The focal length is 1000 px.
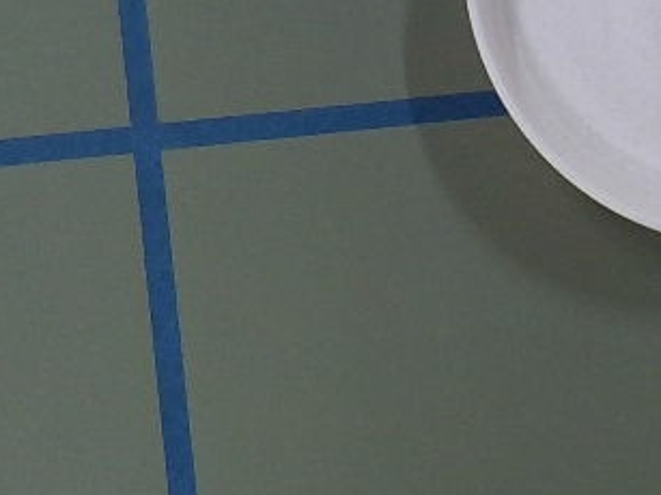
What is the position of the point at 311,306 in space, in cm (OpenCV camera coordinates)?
(-0.7, 2.2, 36.9)

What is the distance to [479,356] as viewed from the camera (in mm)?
364

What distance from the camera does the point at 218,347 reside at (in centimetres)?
36.8

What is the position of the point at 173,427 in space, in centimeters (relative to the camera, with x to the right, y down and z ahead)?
(-5.7, 6.6, 36.5)

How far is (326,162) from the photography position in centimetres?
37.5

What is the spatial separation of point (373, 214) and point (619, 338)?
102mm

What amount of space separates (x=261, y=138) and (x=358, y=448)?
12.0cm

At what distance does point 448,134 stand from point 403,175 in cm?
2.3

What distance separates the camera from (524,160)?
1.223 ft

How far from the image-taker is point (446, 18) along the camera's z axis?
14.98 inches

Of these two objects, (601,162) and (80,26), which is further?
(80,26)

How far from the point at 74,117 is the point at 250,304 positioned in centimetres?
9.5

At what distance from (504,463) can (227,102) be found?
0.169 meters

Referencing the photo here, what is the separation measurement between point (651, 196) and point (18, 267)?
0.230 metres

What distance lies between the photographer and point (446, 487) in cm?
35.8

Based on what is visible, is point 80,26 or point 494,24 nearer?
point 494,24

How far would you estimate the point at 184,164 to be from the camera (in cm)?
37.7

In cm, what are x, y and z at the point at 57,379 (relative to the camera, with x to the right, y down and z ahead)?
(-9.9, 4.8, 36.8)

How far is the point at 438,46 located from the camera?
0.379 m

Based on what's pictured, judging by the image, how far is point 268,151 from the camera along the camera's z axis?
0.377 m
